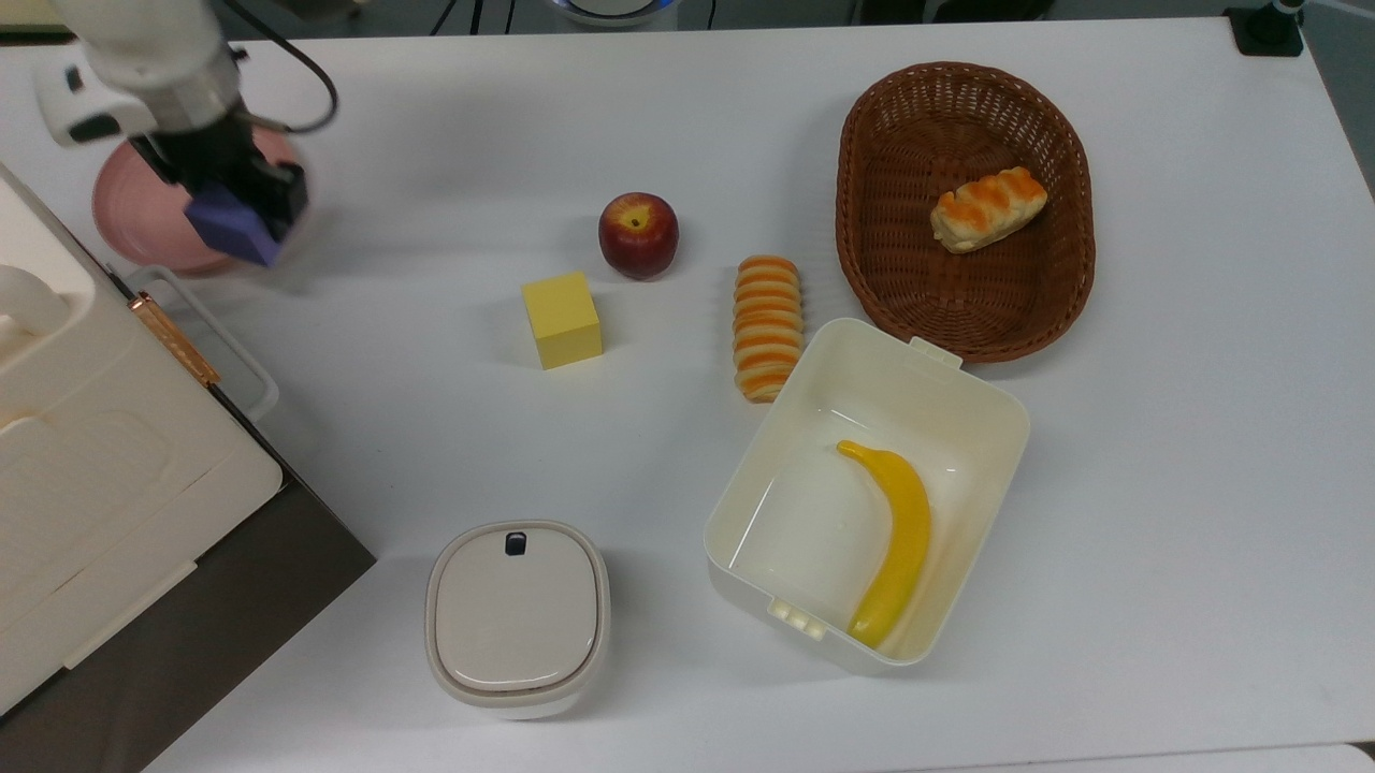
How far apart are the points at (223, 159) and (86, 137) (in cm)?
9.2
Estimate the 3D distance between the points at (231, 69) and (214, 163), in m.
0.079
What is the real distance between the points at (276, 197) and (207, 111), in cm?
10.6
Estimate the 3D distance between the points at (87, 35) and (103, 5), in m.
0.034
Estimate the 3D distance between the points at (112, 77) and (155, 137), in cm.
7.1
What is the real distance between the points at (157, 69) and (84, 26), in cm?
4.8
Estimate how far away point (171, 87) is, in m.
0.637
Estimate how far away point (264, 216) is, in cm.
80.6
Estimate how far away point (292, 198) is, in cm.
77.7
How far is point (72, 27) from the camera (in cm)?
58.8
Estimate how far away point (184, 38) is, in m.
0.621
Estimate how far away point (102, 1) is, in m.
0.564
